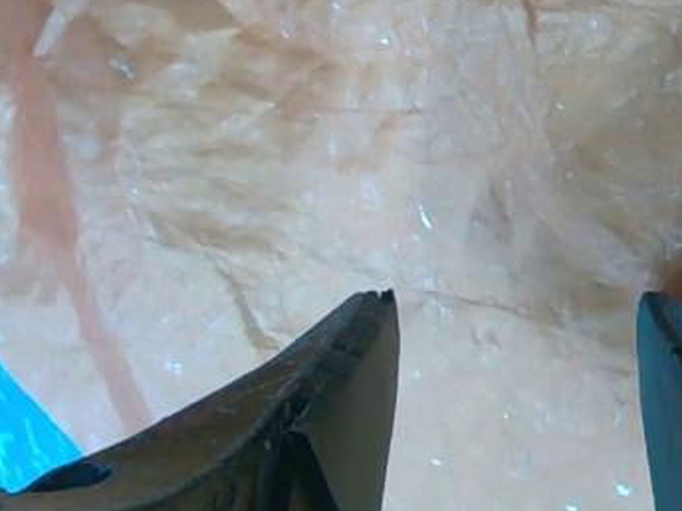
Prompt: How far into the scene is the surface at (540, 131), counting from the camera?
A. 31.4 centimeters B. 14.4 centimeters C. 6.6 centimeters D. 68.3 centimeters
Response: B

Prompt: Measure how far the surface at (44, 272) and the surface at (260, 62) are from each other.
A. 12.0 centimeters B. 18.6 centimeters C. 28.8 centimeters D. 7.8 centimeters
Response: A

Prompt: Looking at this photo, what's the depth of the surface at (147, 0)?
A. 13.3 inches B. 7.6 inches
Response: B

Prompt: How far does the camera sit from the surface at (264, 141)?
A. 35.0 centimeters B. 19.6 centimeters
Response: B

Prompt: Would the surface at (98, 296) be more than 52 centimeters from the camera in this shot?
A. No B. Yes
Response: A

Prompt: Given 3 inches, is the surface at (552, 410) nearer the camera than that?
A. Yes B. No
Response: B

